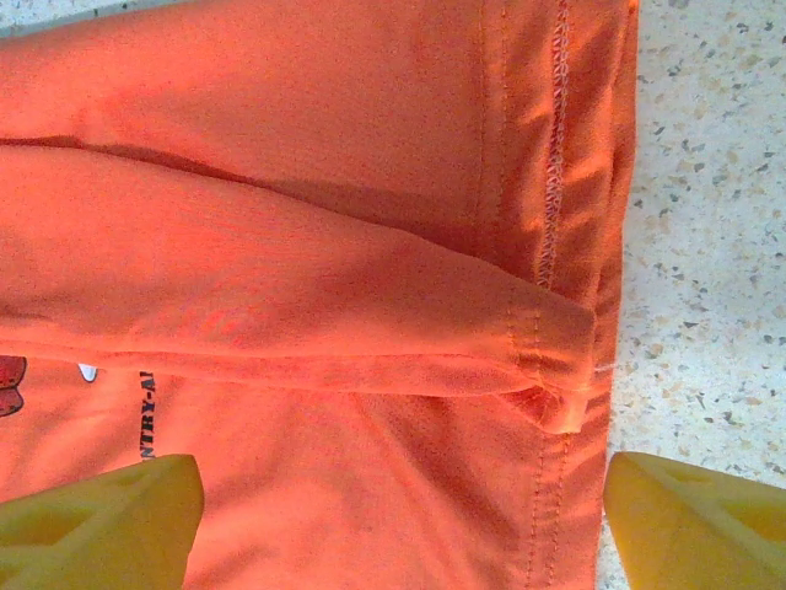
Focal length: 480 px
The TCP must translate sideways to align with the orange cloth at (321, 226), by 24 millimetres left.
